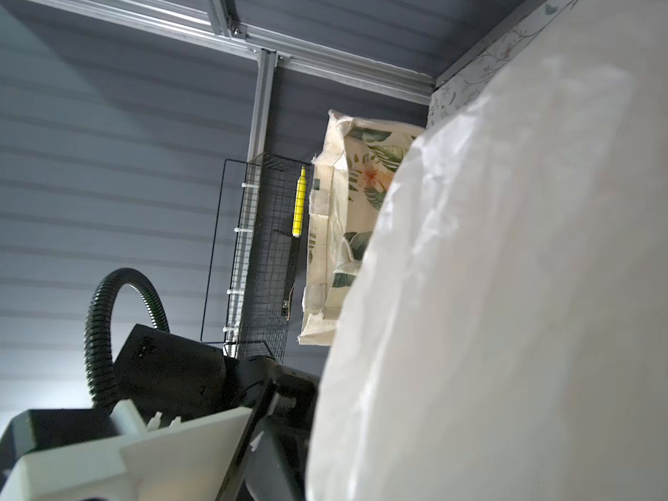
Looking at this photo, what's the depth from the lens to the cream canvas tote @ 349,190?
31.3 centimeters

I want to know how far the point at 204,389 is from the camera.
20.8 centimeters

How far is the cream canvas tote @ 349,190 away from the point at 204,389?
19.8 centimeters

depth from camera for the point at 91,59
63.0 centimeters

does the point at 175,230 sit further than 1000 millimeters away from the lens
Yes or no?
No

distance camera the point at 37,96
62.4 centimeters

